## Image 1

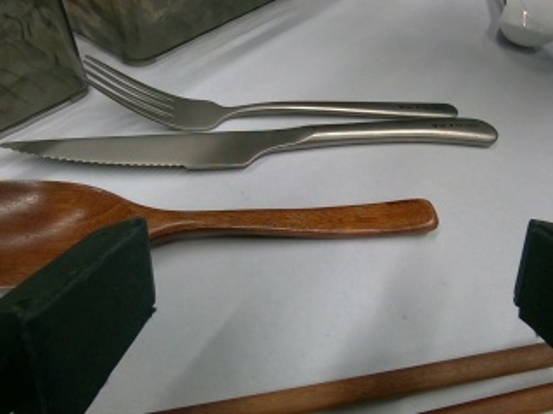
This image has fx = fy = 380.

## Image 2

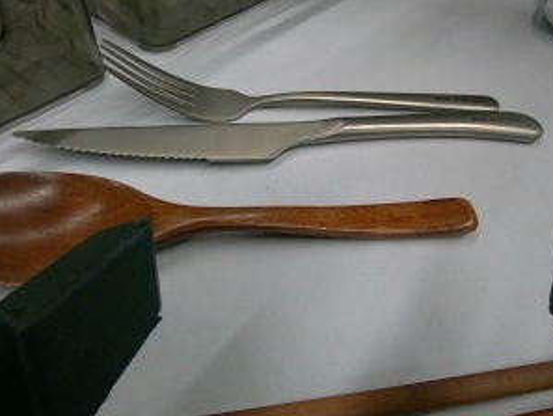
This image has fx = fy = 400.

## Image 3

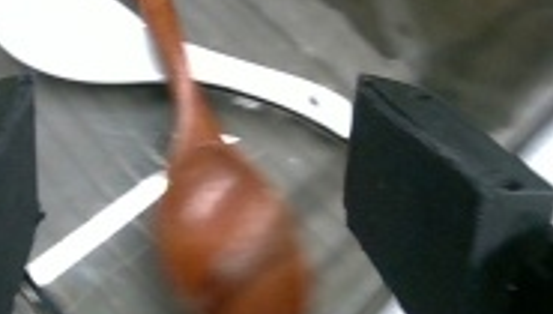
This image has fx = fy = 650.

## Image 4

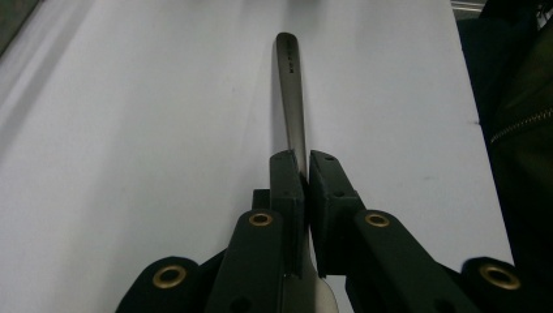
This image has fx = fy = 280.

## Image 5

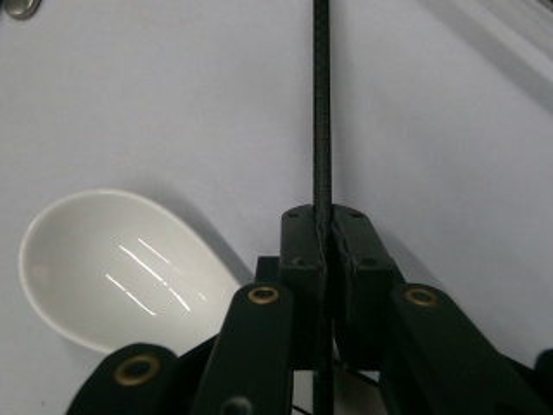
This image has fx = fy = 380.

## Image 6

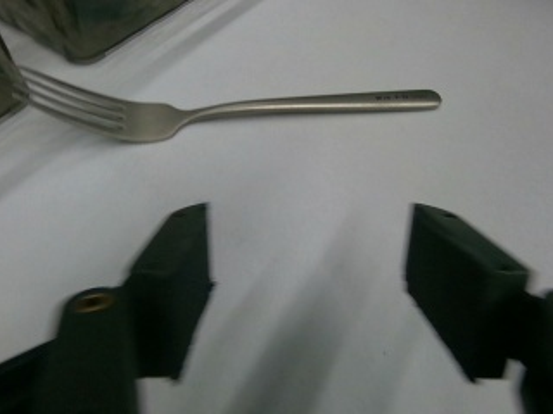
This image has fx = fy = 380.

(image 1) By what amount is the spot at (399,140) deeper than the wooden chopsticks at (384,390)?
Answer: 7.7 centimeters
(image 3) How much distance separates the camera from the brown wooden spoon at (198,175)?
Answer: 18.6 centimeters
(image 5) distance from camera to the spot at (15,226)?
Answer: 12.9 centimeters
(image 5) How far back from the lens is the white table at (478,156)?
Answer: 11.6 centimeters
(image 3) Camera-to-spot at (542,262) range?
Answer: 8.0 centimeters
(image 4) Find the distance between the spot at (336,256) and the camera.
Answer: 7.4 centimeters
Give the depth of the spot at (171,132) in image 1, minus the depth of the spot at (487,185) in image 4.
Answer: 4.8 centimeters
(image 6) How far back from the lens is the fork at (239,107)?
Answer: 17.0 centimeters
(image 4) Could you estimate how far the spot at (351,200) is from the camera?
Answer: 7.2 centimeters
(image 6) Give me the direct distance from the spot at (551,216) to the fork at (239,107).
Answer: 14.6 centimeters
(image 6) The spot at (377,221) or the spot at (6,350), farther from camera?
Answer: the spot at (377,221)
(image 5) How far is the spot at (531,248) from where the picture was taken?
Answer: 10.6 centimeters
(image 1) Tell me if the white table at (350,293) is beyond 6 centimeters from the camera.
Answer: yep
